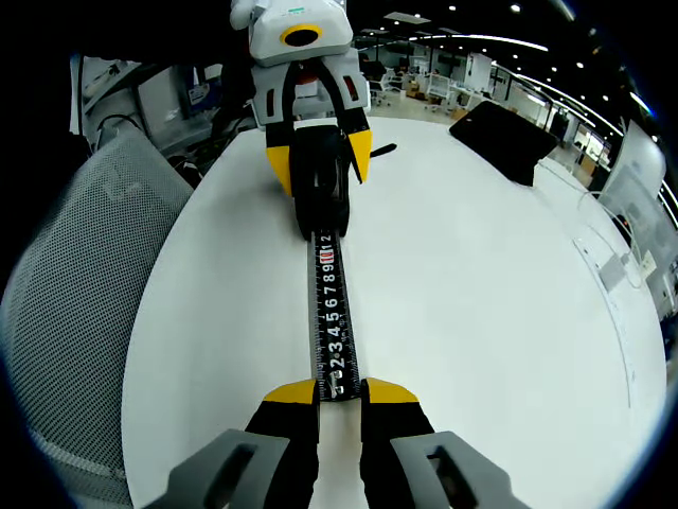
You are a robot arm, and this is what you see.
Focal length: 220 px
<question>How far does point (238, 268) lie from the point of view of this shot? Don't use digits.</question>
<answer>eighteen centimetres</answer>
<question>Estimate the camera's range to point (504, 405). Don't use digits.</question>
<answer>ten centimetres</answer>
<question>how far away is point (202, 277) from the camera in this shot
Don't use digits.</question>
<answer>seventeen centimetres</answer>
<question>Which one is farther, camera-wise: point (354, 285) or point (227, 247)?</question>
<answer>point (227, 247)</answer>
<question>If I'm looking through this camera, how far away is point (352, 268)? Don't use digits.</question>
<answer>eighteen centimetres</answer>
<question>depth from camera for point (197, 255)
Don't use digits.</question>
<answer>nineteen centimetres</answer>
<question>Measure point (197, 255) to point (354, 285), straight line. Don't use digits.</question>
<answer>sixteen centimetres</answer>
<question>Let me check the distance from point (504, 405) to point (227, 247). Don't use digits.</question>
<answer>twenty-seven centimetres</answer>
